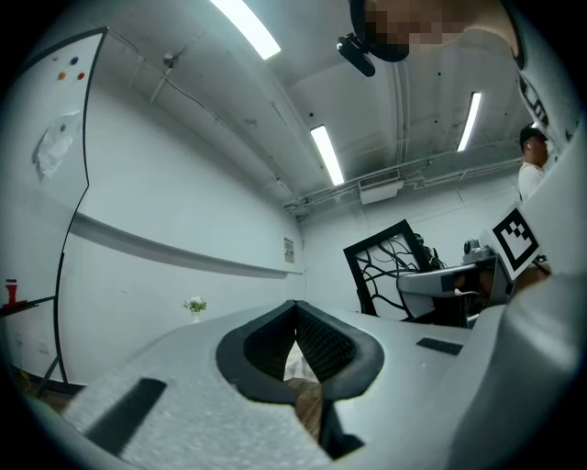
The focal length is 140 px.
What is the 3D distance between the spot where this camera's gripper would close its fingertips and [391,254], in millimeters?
152

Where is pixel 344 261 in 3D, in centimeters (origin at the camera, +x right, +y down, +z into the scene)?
(115.7, 67.4, 306.7)

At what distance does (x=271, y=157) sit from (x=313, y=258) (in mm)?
2487

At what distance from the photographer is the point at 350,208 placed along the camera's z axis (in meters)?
3.370

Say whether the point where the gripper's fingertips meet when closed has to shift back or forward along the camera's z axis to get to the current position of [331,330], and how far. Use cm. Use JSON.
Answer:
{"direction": "back", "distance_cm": 4.1}

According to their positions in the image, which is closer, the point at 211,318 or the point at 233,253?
the point at 211,318

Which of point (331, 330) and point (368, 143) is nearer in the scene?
point (331, 330)

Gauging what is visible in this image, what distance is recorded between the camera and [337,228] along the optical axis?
11.137 ft

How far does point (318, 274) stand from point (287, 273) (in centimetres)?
79.4

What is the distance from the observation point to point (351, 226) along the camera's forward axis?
127.41 inches

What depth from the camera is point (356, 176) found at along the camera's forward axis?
2923mm

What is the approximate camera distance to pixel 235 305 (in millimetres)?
1661

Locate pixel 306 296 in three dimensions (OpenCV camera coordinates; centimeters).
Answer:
(29.6, 158.4, 317.5)

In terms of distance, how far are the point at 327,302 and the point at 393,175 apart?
3061 mm

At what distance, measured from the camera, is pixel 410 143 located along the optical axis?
78.93 inches

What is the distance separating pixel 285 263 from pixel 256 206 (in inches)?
51.10

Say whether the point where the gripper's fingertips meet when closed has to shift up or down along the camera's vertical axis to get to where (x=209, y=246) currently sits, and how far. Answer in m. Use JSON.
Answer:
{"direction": "down", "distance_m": 0.110}

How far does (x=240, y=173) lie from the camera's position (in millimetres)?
2182

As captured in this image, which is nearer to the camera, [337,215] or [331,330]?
[331,330]

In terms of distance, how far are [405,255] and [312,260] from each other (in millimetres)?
3353

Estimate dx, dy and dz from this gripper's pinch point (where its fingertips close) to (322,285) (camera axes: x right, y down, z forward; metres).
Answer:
(0.647, 1.219, 2.993)

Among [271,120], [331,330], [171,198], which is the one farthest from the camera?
[271,120]

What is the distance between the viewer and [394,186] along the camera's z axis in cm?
248.4

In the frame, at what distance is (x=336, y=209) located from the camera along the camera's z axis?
355.3 cm

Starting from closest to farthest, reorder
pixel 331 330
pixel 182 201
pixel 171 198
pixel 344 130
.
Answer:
1. pixel 331 330
2. pixel 171 198
3. pixel 182 201
4. pixel 344 130

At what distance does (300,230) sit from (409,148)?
10.863 feet

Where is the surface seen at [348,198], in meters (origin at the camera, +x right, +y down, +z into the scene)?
(1.422, -0.880, 3.419)
